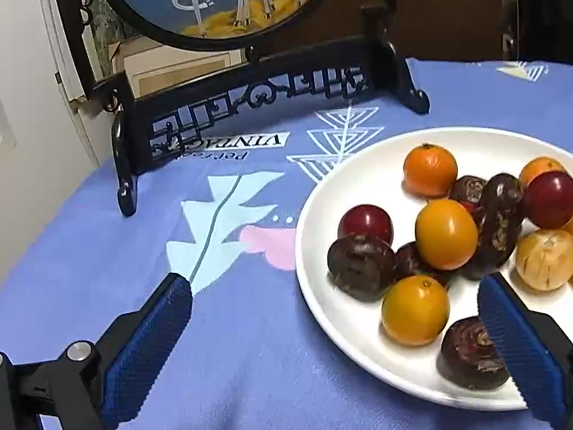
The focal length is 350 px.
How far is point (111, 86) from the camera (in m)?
0.33
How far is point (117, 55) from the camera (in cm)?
117.2
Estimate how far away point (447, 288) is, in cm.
20.9
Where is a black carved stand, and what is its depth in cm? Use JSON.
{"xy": [155, 129], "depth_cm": 38.4}
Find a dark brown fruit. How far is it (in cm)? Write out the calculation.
Position in the image: (362, 263)
Edges: (328, 267), (395, 267)
Apparent span = 395 − 328 = 67 px
Real span ≈ 3.9 cm
Distance from the camera = focal length × real span ÷ apparent span = 350 × 3.9 ÷ 67 = 20.4 cm
